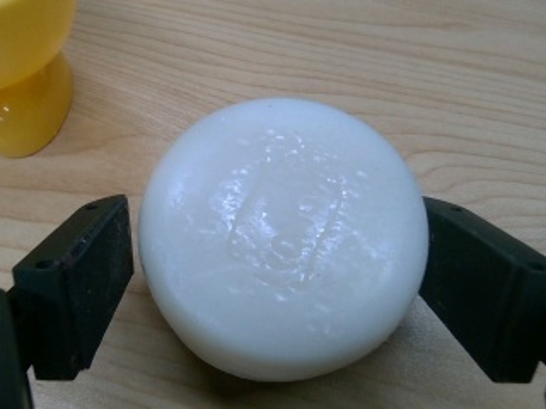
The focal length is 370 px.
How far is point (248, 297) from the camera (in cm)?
6.5
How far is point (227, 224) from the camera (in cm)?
7.0
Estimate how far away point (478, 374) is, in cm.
9.8
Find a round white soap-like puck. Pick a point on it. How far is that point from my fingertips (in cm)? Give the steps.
Where the fingertips would meet: pixel (265, 225), depth ≈ 11.2 cm
Round white soap-like puck: pixel (284, 225), depth ≈ 6.9 cm
Ahead = object depth − fingertip depth = 6.9 − 11.2 = -4.3 cm
Right of the fingertips ≈ 0.0 cm
Down from the fingertips ≈ -0.3 cm
Distance = √(ahead² + right² + down²) = √((-4.3)² + 0.0² + (-0.3)²) = 4.3 cm
